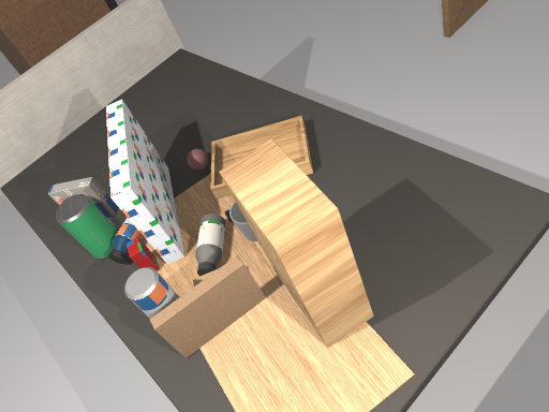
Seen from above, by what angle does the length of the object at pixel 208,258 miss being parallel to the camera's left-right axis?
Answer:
88 deg
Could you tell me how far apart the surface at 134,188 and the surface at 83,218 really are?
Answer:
16.6 cm
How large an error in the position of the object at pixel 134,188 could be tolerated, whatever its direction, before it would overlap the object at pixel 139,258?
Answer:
1.6 cm
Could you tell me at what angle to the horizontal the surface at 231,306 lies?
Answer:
90 deg
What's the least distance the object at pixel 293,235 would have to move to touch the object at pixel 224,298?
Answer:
3.5 cm
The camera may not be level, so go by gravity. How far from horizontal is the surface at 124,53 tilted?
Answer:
90 deg
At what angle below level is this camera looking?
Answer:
46 deg
